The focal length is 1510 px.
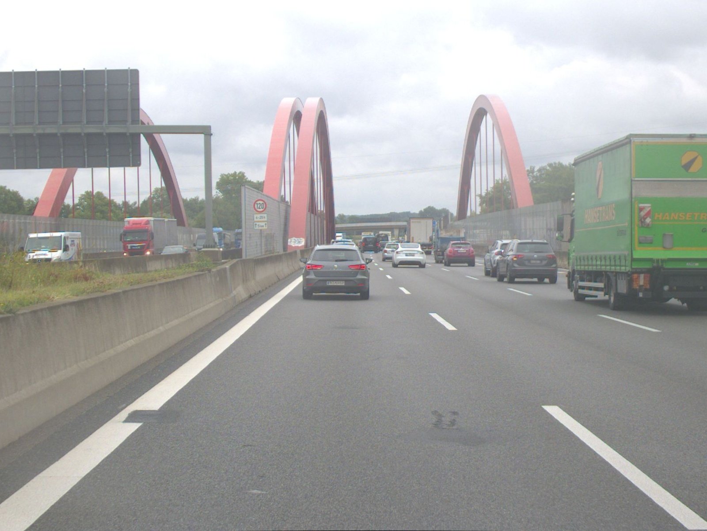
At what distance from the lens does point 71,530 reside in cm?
801

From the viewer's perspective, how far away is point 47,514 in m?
8.46

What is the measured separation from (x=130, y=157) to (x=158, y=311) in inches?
2311

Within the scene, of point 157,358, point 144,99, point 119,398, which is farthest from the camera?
point 144,99

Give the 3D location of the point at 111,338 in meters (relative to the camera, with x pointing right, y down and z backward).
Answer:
(-2.53, 0.76, -15.83)

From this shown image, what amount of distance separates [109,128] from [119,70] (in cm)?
312

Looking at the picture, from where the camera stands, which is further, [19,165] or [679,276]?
[19,165]

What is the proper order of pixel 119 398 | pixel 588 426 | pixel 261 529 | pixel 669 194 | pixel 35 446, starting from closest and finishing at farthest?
pixel 261 529 < pixel 35 446 < pixel 588 426 < pixel 119 398 < pixel 669 194

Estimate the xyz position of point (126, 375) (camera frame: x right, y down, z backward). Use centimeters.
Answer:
(-243, 117, -1622)

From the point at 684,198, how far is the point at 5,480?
74.8ft

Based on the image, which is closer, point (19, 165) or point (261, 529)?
point (261, 529)

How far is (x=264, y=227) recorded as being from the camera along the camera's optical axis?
79.3 metres

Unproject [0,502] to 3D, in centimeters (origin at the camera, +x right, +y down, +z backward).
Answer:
(-207, 138, -890)

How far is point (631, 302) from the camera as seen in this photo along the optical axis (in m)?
33.6

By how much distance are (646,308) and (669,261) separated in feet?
8.74

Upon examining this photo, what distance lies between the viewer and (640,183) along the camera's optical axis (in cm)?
3200

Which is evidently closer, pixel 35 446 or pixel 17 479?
pixel 17 479

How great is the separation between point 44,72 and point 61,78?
2.98 feet

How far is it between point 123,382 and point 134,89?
2478 inches

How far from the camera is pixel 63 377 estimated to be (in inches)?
521

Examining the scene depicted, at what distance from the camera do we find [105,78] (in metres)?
77.3

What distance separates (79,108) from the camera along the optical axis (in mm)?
77389

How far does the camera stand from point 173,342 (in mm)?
20439
